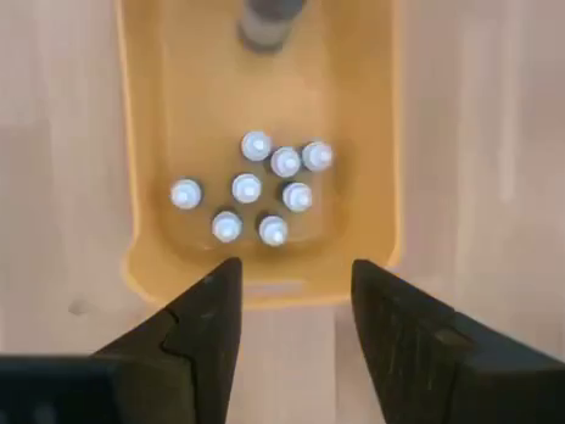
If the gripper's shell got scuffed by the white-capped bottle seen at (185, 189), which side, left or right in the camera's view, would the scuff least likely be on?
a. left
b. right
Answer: b
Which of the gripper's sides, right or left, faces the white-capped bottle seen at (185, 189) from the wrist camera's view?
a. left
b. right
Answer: a
